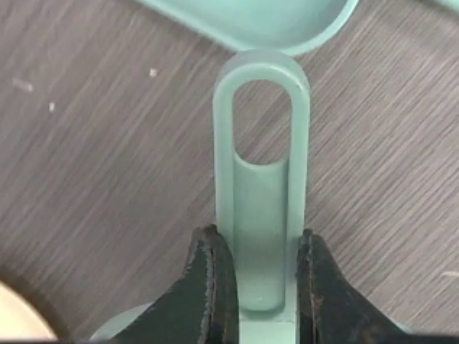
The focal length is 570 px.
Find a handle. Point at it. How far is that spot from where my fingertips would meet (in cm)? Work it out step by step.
Where the fingertips would meet: pixel (268, 244), depth: about 14.9 cm
Handle: pixel (258, 197), depth: about 14.2 cm
Forward = object depth - fingertip depth = 14.2 - 14.9 = -0.7 cm
Right of the fingertips: about -0.2 cm
Down from the fingertips: about -1.3 cm
Total distance = sqrt(forward^2 + right^2 + down^2) = sqrt((-0.7)^2 + (-0.2)^2 + (-1.3)^2) = 1.5 cm
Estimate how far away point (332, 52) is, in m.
0.27
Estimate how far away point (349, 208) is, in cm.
28.6
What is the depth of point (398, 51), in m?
0.26
